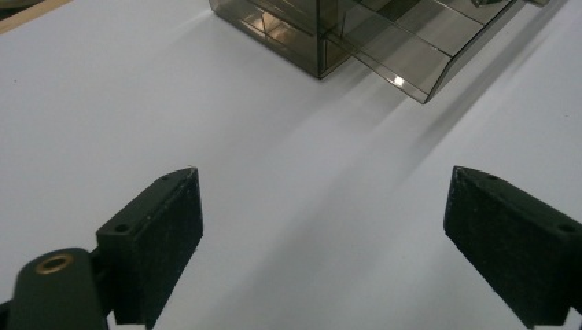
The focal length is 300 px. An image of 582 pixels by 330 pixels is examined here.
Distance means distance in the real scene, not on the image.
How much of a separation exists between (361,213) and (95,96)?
8.42 inches

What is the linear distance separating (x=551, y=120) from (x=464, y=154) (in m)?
0.06

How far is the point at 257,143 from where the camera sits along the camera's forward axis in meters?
0.19

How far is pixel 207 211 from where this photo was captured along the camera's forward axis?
0.561 ft

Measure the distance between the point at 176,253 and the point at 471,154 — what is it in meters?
0.17

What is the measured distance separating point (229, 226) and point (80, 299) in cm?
11.4

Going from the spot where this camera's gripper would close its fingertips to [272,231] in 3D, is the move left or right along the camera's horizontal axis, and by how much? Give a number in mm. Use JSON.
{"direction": "left", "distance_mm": 20}

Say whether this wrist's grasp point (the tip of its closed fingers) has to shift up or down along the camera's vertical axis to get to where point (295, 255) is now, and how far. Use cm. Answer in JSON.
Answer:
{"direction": "down", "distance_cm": 3.9}

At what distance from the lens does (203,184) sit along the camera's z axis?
180 mm

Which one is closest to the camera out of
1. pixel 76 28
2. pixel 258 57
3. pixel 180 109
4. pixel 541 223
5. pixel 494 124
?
pixel 541 223

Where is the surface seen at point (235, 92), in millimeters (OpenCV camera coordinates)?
(-41, -52, 216)

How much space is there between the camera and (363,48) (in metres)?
0.17

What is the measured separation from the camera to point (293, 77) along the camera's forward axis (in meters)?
0.22

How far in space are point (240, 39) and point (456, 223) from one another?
0.22 metres

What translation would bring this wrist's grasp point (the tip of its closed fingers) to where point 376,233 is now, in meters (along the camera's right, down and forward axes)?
(0.035, 0.028, 0.043)

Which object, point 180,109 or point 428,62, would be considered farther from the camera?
point 180,109

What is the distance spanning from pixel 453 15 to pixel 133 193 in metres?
0.27

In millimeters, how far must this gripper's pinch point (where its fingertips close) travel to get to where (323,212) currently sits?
55

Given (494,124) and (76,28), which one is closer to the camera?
(494,124)

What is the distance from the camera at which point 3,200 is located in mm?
186

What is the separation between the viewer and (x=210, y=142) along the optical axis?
7.69 inches

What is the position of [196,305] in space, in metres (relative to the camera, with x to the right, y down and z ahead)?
(-0.046, 0.069, 0.145)

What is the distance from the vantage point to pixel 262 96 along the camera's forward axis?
0.21 m

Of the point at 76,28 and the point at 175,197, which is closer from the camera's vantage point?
the point at 175,197

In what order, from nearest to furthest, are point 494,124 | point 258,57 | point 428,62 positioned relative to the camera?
point 428,62 < point 494,124 < point 258,57

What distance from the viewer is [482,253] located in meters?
0.08

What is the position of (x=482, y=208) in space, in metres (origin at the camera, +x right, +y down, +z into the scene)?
(0.051, 0.012, 0.079)
